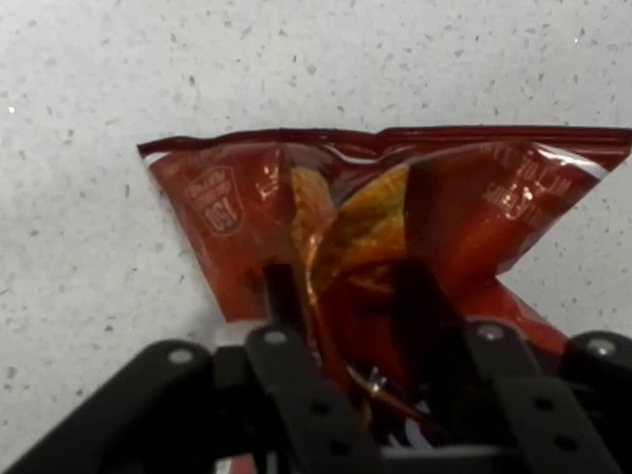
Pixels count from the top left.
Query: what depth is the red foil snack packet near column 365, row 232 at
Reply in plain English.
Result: Along the camera's viewing axis, the red foil snack packet near column 365, row 232 is 16.6 centimeters out.
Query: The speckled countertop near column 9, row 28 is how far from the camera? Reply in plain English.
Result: In this image, the depth of the speckled countertop near column 9, row 28 is roughly 17.9 centimeters.
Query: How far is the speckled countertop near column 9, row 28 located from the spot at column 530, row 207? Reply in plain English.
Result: The spot at column 530, row 207 lies at a distance from the speckled countertop near column 9, row 28 of about 15.2 centimeters.
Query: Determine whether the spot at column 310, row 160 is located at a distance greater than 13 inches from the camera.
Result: No.
